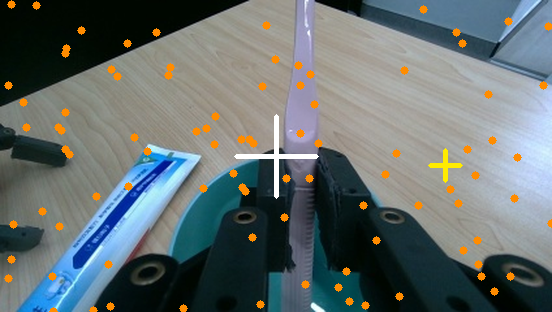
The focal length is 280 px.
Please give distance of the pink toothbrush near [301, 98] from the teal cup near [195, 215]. Close to 0.070 m.
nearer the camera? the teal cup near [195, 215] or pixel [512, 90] The teal cup near [195, 215], I think.
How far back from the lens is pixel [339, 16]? Looks like 0.430 m.
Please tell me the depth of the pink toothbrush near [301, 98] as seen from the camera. Looks like 0.091 m.
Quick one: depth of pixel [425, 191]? Estimated at 0.228 m.
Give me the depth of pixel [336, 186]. About 0.079 m from the camera.
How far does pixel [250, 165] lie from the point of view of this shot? It's 0.135 m away.
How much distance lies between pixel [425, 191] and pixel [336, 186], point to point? About 0.183 m apart.
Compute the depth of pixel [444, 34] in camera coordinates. I'd estimate 1.378 m.
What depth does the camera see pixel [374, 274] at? Around 0.068 m.
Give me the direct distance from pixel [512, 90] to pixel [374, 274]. Roughly 0.336 m in a straight line.
